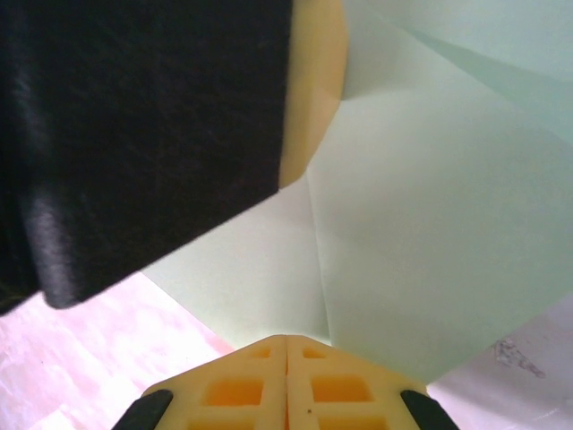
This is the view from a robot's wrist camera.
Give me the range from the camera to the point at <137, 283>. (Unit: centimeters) Close to 13.8 centimeters.
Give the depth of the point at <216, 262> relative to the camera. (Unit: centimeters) 11.5 centimeters from the camera.
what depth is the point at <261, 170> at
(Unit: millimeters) 54 millimeters or so.
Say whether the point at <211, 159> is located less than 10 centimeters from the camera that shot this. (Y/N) Y
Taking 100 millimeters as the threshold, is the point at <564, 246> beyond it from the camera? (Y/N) N
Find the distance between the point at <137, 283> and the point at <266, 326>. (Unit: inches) 2.3 inches
